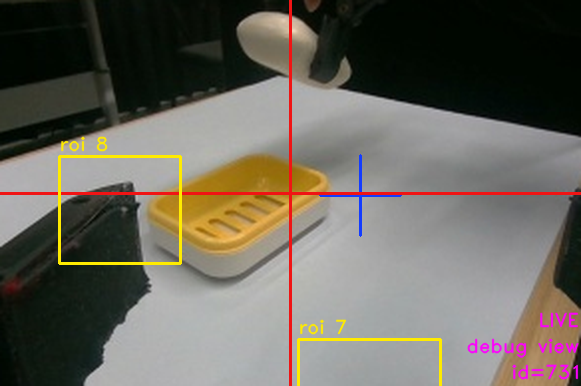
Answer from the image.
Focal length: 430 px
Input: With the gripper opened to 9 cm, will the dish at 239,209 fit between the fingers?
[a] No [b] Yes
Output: a
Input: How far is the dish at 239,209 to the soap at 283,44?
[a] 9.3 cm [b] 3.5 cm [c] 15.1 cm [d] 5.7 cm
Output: c
